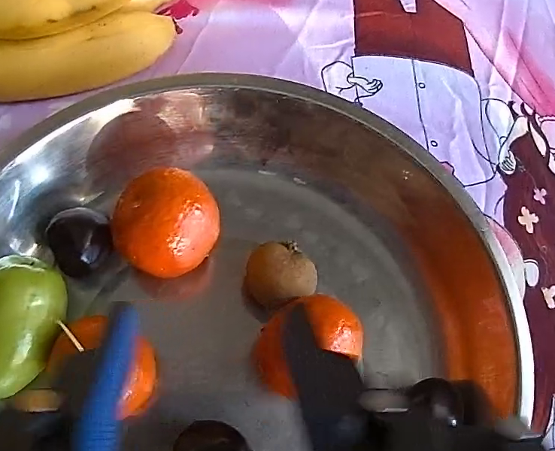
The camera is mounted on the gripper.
The range from the camera to the spot at pixel 404,430 is 7.3 centimeters.
In this image, the depth of the spot at pixel 531,130 is roughly 24.0 centimeters.
From where the picture was taken, the spot at pixel 425,423 is about 7.4 centimeters away.
Between the spot at pixel 342,230 and the spot at pixel 473,8, the one closer to the camera is the spot at pixel 342,230.
The spot at pixel 404,430 and the spot at pixel 531,130 are 22.8 centimeters apart.
The distance from the camera to the spot at pixel 448,267 is 18.0 centimeters.
